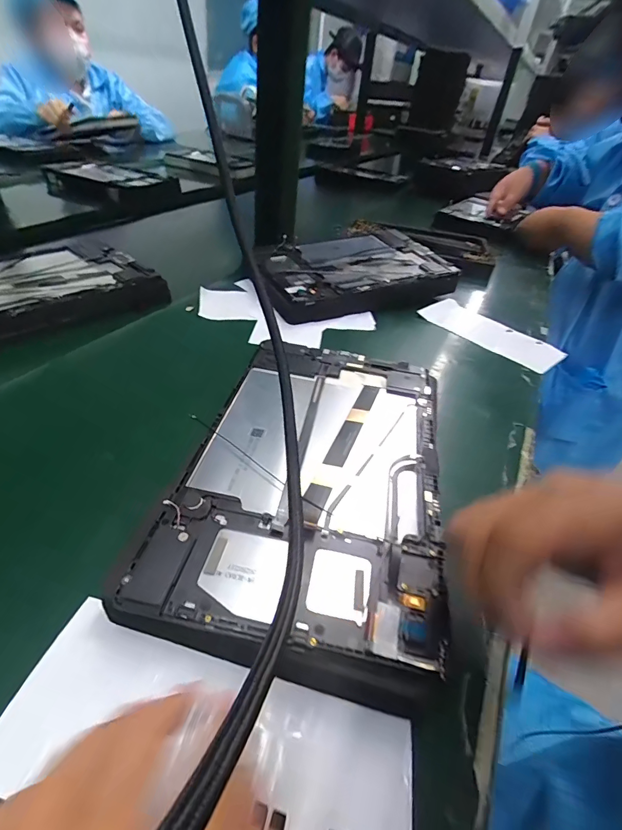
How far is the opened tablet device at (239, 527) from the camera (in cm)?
26.0
